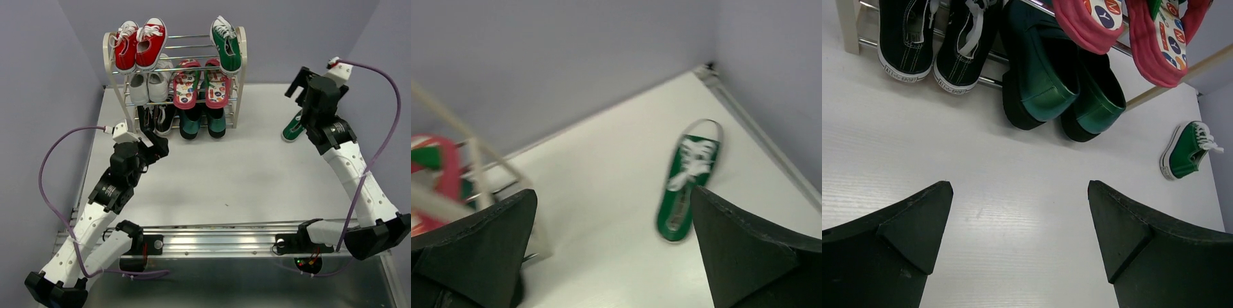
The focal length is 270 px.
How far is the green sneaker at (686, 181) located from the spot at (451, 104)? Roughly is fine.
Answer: around 46 cm
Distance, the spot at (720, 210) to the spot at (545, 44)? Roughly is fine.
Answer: around 48 cm
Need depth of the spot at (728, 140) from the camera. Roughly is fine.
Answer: around 55 cm
